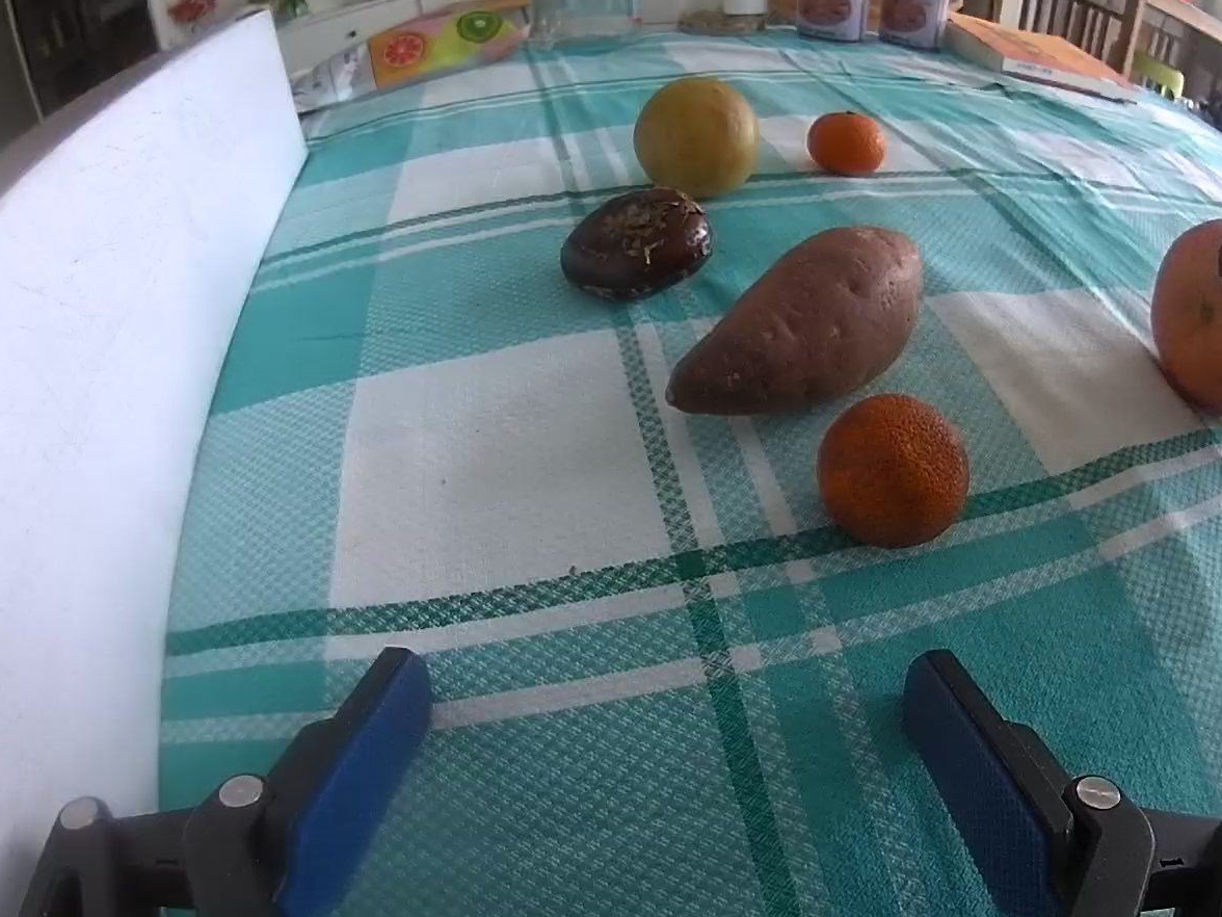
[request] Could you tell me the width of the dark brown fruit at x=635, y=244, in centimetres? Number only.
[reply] 4.6
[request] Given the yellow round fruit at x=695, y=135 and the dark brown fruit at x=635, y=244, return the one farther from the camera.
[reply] yellow round fruit
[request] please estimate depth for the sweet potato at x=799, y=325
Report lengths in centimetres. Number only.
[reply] 13.5
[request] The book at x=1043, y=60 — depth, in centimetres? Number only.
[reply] 42.6
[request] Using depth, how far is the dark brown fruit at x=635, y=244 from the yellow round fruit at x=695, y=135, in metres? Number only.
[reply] 0.070
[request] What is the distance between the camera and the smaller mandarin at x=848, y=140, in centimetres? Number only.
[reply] 24.0
